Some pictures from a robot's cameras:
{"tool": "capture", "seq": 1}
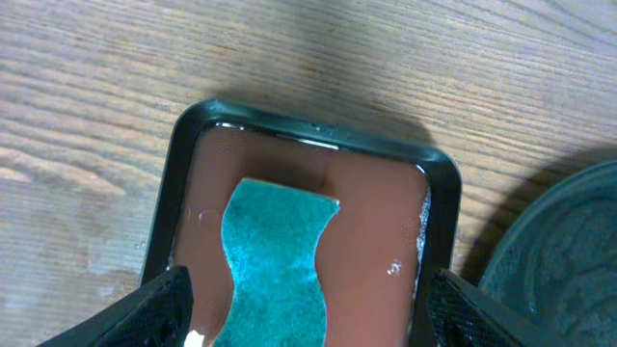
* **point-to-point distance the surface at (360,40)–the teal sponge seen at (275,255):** 18.2 cm
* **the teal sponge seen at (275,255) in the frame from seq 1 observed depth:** 19.8 cm
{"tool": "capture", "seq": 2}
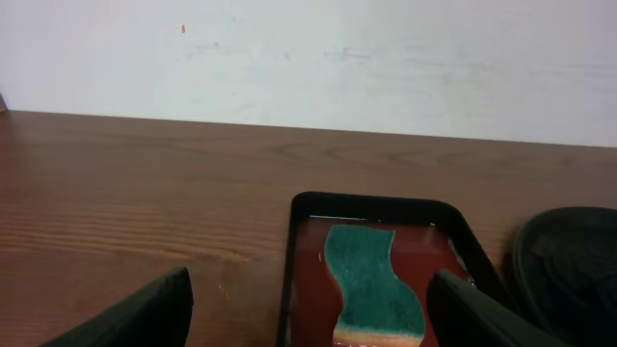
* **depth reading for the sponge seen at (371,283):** 26.8 cm
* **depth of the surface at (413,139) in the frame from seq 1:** 25.3 cm
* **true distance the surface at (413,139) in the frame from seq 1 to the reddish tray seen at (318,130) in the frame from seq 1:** 8.8 cm
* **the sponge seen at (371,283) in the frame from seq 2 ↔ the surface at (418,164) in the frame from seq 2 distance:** 30.5 cm
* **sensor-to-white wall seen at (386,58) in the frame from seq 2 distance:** 56.1 cm
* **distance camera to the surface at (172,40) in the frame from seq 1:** 23.2 cm
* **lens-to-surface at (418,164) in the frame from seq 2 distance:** 52.2 cm
